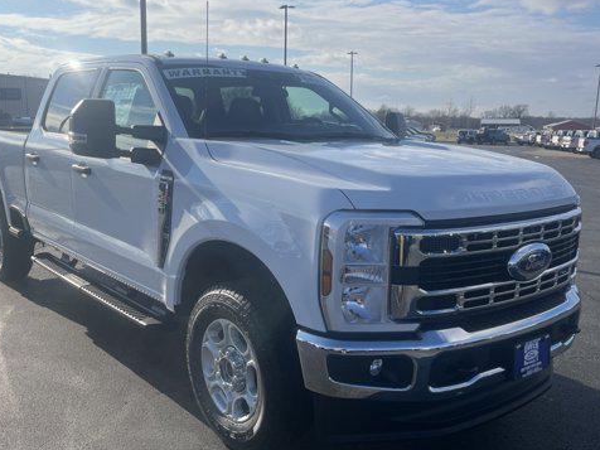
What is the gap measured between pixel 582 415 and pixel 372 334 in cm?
206

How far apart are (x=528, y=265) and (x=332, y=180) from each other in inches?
40.6

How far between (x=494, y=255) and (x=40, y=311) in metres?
4.34

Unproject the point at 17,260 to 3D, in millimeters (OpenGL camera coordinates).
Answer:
(-2887, -360, -6670)

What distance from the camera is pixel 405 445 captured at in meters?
3.78

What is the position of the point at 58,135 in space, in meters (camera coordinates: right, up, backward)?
(-2.00, 0.74, -5.44)

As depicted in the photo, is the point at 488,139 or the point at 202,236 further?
the point at 488,139

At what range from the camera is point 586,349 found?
538cm

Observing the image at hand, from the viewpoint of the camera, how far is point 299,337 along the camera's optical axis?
9.72ft

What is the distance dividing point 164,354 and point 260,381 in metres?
2.04

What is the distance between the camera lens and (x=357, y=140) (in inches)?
176

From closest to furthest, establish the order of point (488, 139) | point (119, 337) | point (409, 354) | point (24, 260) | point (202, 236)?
point (409, 354)
point (202, 236)
point (119, 337)
point (24, 260)
point (488, 139)

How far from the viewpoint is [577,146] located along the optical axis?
46.8 metres

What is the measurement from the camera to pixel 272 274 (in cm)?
315

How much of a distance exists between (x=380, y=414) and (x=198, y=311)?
1126 mm

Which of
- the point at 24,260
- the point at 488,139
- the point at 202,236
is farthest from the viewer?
the point at 488,139

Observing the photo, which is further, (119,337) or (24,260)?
(24,260)

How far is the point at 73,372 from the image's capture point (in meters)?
4.59

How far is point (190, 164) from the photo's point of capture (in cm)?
376

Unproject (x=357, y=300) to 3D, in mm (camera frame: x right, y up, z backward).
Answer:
(245, -325, -2873)

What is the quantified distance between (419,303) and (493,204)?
609mm

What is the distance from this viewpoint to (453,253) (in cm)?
295
